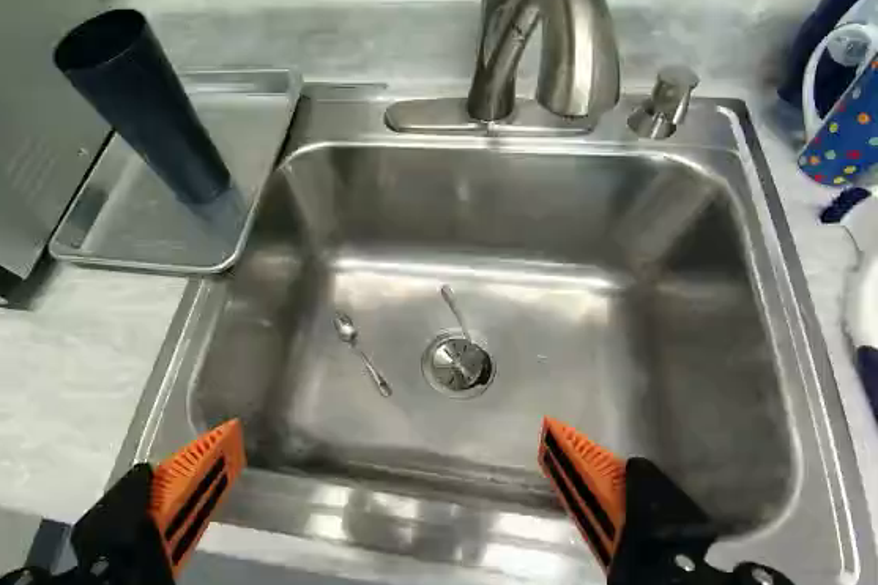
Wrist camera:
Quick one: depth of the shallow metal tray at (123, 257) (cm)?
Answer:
43.5 centimeters.
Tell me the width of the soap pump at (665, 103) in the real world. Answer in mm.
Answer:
45 millimeters.
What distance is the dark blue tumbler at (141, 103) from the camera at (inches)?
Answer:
13.5 inches.
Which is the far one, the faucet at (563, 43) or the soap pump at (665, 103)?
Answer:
The soap pump.
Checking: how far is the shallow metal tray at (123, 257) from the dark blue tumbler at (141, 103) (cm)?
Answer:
17.3 centimeters.
